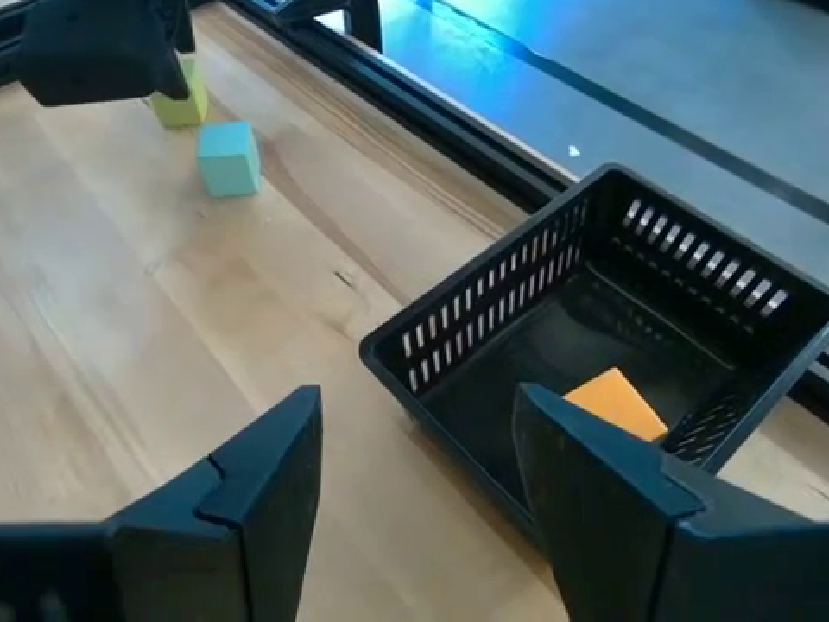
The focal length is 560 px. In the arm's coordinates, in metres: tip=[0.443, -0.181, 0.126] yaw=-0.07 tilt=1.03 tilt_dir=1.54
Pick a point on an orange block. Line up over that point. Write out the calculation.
Orange block: at (615, 401)
Spot straight below the gripper: (424, 574)
Gap right in the picture: about 0.077 m
Gap up in the picture: about 0.056 m
Picture right, in the arm's axes = (cos(yaw), sin(yaw)) = (cos(-0.07), sin(-0.07)) = (0.998, -0.070)
Picture up, in the arm's axes = (-sin(yaw), cos(yaw)) = (0.070, 0.998)
Move = gap right * picture right + gap up * picture up = 0.077 * (0.998, -0.070) + 0.056 * (0.070, 0.998) = (0.081, 0.050) m
Goal = tip + move = (0.443, -0.181) + (0.081, 0.050) = (0.524, -0.131) m
Length of the move = sqrt(0.081^2 + 0.050^2) = 0.095 m
Already lined up (within 0.02 m)? 0.095 >= 0.02, so no
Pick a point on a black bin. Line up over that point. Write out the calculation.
Black bin: at (620, 320)
Spot straight below the gripper: (424, 574)
Gap right in the picture: about 0.102 m
Gap up in the picture: about 0.114 m
Picture right, in the arm's axes = (cos(yaw), sin(yaw)) = (cos(-0.07), sin(-0.07)) = (0.998, -0.070)
Picture up, in the arm's axes = (-sin(yaw), cos(yaw)) = (0.070, 0.998)
Move = gap right * picture right + gap up * picture up = 0.102 * (0.998, -0.070) + 0.114 * (0.070, 0.998) = (0.110, 0.107) m
Goal = tip + move = (0.443, -0.181) + (0.110, 0.107) = (0.553, -0.074) m
Length of the move = sqrt(0.110^2 + 0.107^2) = 0.153 m
Already lined up (within 0.02 m)? 0.153 >= 0.02, so no
